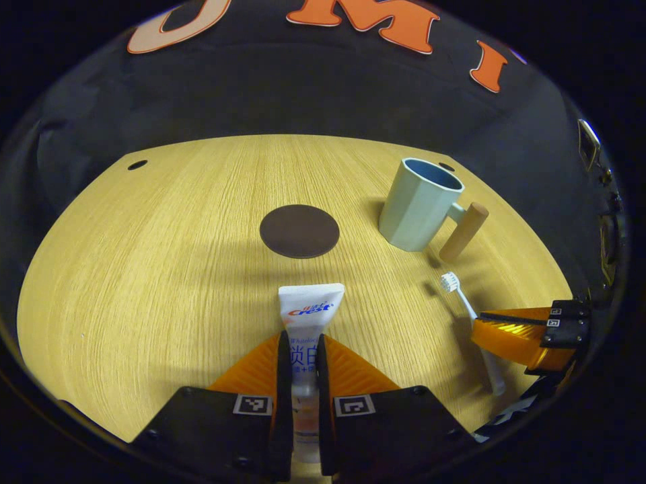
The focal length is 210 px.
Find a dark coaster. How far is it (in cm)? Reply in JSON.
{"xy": [297, 227], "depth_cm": 27.6}
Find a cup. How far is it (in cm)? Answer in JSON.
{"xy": [426, 190], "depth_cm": 19.8}
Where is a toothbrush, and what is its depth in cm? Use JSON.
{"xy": [450, 283], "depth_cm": 19.2}
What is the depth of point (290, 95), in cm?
43.5
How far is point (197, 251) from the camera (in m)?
0.232
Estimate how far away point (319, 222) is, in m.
0.287
